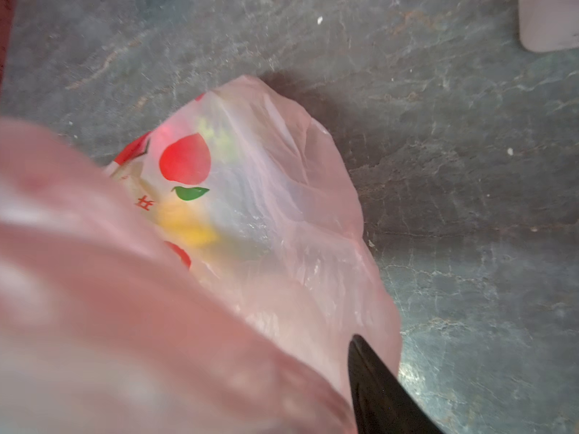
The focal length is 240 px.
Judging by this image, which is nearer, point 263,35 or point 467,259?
point 467,259

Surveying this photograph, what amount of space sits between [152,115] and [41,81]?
294mm

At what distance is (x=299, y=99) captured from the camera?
0.28m

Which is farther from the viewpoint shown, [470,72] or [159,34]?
[159,34]

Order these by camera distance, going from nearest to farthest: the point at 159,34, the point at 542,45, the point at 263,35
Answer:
the point at 542,45, the point at 263,35, the point at 159,34

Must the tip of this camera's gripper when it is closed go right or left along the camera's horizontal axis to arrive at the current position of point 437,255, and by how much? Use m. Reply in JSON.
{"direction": "right", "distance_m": 0.142}

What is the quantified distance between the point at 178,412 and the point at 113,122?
1.411ft

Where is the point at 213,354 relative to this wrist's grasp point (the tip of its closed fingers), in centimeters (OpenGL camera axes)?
(-4.2, -3.4, -6.0)

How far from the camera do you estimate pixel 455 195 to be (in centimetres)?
23.3

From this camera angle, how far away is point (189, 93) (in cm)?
32.7

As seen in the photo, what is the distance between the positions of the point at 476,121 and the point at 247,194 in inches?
8.62

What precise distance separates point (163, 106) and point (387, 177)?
0.31 metres

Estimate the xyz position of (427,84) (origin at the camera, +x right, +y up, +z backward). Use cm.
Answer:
(13.5, 12.3, -24.7)

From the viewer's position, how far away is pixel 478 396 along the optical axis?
217mm

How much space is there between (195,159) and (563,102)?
1.047 feet

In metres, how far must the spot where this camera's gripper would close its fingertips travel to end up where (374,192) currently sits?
0.20

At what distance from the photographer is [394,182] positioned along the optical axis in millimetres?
248

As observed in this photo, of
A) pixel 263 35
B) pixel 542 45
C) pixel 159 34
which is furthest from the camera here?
pixel 159 34

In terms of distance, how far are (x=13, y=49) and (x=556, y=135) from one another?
0.87 meters

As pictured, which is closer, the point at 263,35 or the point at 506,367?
the point at 506,367

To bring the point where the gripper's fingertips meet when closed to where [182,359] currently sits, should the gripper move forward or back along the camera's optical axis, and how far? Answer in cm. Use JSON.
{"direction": "forward", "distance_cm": 5.0}

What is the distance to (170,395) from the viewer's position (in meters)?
0.07

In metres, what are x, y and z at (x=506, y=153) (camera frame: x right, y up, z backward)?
(0.191, 0.053, -0.225)

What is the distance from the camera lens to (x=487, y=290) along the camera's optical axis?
8.72 inches

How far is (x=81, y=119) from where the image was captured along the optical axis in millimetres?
384

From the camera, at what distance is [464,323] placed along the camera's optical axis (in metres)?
0.22

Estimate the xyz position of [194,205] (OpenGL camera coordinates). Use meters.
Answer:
(-0.083, 0.010, -0.209)
